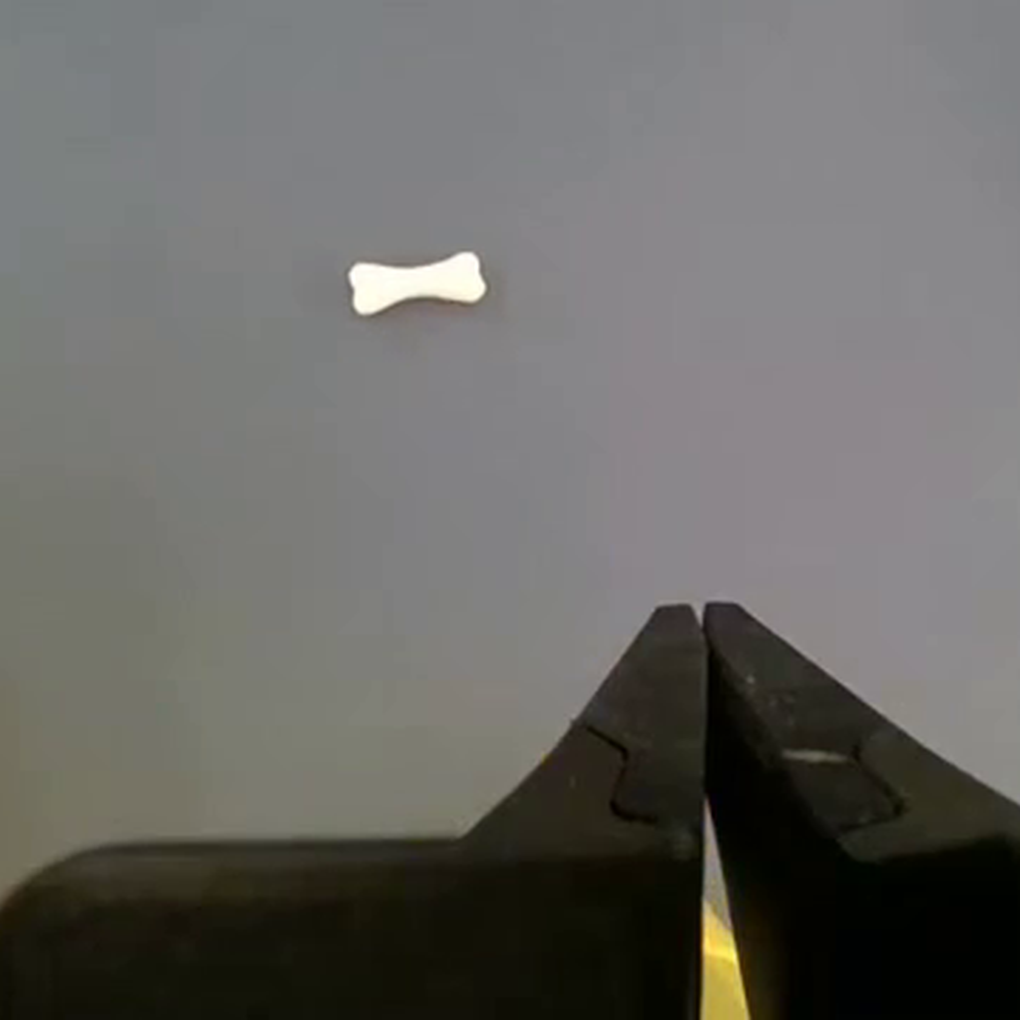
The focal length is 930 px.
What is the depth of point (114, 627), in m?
0.17
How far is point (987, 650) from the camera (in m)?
0.22
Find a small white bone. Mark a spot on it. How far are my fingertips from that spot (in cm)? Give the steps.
Where the fingertips would meet: pixel (697, 668), depth ≈ 10.9 cm
Small white bone: pixel (449, 281), depth ≈ 17.9 cm
Forward = object depth − fingertip depth = 17.9 − 10.9 = 7.0 cm
Right of the fingertips ≈ -4.1 cm
Down from the fingertips ≈ -6.3 cm
Distance = √(forward² + right² + down²) = √(7.0² + (-4.1)² + (-6.3)²) = 10.3 cm
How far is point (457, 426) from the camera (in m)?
0.18
